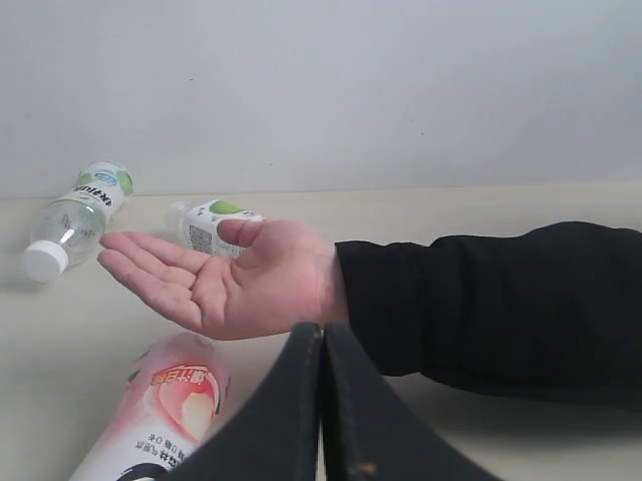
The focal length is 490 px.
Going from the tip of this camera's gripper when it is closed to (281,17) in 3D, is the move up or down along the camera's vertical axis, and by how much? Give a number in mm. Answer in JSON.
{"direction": "up", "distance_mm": 275}

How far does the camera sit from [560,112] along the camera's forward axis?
0.634m

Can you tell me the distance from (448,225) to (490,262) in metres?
0.318

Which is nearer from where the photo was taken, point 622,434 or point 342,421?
point 342,421

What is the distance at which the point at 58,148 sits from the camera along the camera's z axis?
689 millimetres

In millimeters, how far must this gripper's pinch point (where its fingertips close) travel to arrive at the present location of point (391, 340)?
169

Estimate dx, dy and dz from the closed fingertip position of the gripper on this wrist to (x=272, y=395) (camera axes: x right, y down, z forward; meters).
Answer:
(-0.007, -0.003, -0.036)

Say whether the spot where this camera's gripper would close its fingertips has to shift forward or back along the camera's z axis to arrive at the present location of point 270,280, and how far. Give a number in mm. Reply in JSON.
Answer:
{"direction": "forward", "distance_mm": 168}

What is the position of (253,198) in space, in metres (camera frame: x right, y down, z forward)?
(-0.093, -0.033, 0.696)

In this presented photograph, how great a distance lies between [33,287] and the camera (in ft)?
1.736

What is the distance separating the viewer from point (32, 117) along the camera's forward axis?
2.187ft

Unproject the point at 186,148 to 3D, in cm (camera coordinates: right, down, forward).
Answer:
(-18.3, -10.1, 68.0)

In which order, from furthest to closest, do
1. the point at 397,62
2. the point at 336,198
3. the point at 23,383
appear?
the point at 336,198 → the point at 397,62 → the point at 23,383

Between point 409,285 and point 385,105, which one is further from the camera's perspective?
point 385,105

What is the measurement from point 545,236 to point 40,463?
1.197ft

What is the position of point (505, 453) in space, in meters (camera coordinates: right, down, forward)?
(0.124, 0.154, 0.332)

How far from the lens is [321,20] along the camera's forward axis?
23.18 inches

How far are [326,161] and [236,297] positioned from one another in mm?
416

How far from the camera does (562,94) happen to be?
62.2cm

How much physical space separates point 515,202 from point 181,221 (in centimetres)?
41.9

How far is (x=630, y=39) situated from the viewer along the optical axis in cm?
58.5

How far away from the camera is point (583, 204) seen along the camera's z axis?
630 mm

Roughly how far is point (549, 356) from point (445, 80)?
42.8cm

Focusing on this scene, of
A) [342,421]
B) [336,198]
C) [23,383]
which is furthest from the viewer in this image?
[336,198]

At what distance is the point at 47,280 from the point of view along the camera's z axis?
0.509 meters

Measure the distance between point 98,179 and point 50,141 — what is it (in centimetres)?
12.4

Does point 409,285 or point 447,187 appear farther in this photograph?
point 447,187
